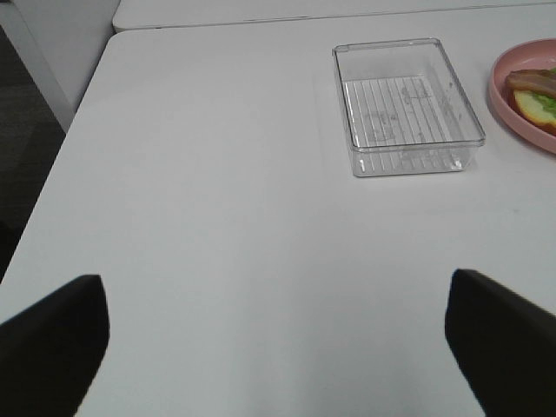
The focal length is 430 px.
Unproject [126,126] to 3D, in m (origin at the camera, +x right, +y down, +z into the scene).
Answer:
(-0.189, -0.080, 0.544)

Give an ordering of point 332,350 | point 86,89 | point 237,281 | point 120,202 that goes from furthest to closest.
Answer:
point 86,89
point 120,202
point 237,281
point 332,350

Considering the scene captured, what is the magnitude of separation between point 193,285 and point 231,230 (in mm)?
67

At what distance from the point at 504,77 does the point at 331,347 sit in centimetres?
41.3

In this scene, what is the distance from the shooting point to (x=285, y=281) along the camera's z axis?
392mm

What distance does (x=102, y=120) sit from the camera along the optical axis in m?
0.554

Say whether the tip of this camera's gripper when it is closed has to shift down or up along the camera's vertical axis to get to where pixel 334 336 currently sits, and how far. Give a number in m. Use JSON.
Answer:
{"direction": "down", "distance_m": 0.090}

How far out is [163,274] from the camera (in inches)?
15.89

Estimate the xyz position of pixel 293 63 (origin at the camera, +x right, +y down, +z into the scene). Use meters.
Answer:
(0.024, -0.179, 0.611)

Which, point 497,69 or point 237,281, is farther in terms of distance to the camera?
point 497,69

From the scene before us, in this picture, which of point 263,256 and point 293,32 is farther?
point 293,32

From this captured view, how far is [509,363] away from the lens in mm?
94

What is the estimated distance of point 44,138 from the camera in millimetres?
1644

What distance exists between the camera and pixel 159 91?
58.7cm

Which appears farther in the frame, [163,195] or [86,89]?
[86,89]

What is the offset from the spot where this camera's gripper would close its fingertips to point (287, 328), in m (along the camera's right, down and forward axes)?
(0.009, 0.086, 0.243)

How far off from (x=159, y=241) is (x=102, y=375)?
129 millimetres

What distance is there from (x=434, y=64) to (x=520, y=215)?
21.9cm

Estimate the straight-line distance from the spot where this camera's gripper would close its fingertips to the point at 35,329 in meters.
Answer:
0.059

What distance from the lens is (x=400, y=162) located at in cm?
45.3

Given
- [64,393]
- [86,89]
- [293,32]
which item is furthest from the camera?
[293,32]

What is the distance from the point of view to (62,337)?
97 mm

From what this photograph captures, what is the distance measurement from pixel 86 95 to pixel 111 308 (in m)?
0.333

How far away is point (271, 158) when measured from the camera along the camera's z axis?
494mm

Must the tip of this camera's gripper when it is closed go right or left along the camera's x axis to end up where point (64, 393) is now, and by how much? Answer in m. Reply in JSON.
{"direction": "left", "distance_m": 0.048}

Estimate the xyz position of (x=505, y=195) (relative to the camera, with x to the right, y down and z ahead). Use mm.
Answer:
(235, 6, 443)

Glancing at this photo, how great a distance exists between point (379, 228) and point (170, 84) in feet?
1.155
